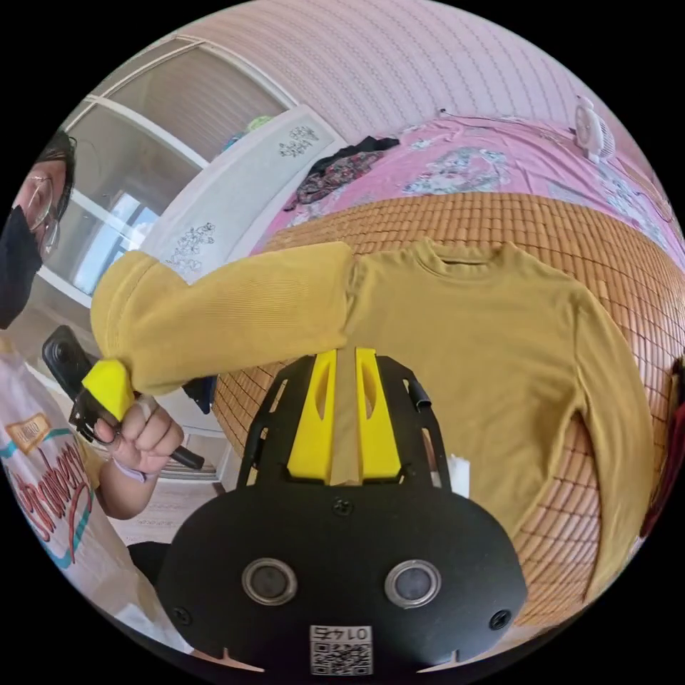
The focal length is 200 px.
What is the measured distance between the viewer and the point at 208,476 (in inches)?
52.51

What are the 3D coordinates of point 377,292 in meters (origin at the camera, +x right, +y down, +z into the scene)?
(0.069, -0.112, 0.375)

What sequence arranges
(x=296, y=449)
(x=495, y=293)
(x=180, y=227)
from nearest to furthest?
(x=296, y=449), (x=495, y=293), (x=180, y=227)

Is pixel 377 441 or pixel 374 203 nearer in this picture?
pixel 377 441

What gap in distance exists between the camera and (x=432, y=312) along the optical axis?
0.30 meters

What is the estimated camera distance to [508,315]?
0.744ft

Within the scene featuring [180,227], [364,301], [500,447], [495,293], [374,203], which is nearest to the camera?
[500,447]

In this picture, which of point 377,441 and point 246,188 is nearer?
point 377,441

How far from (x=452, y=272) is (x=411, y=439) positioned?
331 millimetres

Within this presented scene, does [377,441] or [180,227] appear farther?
[180,227]

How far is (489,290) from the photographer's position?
9.97 inches

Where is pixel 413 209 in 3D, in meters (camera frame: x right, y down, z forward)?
(0.181, -0.359, 0.417)

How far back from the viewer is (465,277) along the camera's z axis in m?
0.28

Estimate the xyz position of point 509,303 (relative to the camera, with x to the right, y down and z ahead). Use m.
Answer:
(0.248, -0.069, 0.230)

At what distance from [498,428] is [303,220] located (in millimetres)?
959

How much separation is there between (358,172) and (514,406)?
100.1cm

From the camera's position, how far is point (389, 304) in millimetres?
350

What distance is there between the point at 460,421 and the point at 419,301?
20.1 centimetres

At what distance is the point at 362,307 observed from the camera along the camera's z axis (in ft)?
1.25

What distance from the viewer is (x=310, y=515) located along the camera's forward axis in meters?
0.04

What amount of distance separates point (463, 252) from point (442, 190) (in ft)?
0.87

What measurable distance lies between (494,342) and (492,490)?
194 mm

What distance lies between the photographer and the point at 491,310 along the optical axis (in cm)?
24.4
